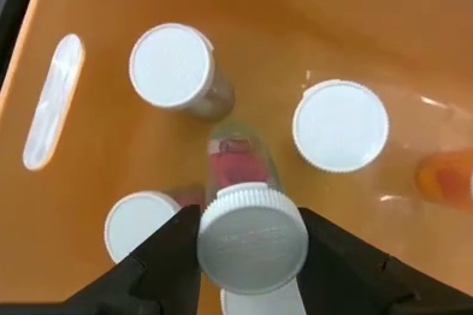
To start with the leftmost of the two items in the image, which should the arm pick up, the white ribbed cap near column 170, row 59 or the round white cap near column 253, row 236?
the white ribbed cap
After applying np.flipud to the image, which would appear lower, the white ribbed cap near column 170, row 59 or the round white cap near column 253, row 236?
the white ribbed cap
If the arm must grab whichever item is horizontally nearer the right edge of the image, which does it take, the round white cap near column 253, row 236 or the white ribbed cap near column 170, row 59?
the round white cap
